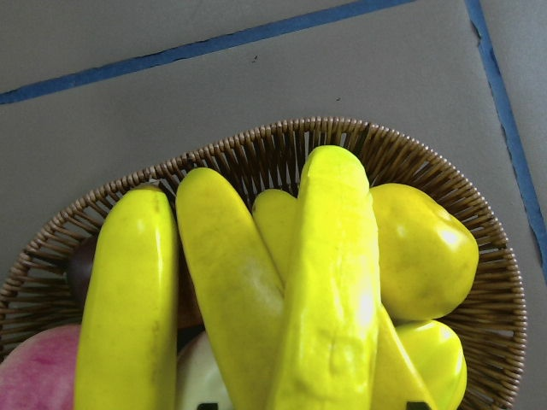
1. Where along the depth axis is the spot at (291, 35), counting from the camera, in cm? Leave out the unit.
27.8
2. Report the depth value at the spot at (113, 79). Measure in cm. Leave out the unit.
27.7
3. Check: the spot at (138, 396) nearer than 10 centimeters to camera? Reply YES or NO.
NO.
